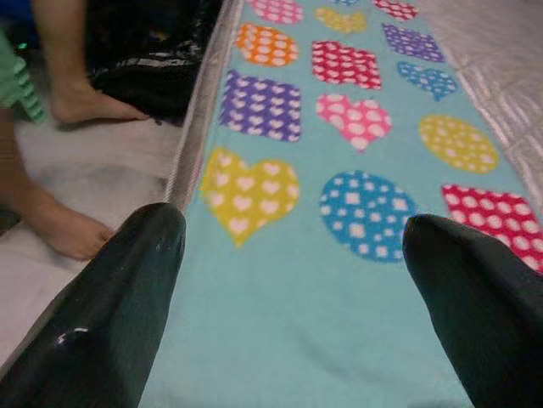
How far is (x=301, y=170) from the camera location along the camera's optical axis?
0.437 m

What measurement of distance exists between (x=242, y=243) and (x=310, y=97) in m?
0.295

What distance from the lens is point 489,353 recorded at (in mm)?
66

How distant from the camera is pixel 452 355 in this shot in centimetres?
7.9

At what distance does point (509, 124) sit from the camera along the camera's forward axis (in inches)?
25.12

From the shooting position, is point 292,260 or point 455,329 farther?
point 292,260

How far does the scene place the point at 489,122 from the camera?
62.5cm

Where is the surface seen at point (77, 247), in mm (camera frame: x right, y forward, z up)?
(-417, 728, -92)

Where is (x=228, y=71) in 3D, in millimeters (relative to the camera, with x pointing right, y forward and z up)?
(-71, 528, 203)

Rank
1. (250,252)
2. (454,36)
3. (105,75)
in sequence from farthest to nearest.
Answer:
(105,75) → (454,36) → (250,252)

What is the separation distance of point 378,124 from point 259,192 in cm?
25.3

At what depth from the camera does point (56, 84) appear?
0.843 m

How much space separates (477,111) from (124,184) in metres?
0.796

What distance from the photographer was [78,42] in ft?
2.698

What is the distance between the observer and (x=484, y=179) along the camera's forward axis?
20.06 inches

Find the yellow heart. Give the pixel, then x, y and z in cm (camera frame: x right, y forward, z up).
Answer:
(251,191), at (-2.7, 39.5, 1.4)

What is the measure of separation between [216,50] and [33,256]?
58.2 centimetres

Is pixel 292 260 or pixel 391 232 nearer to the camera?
pixel 292 260
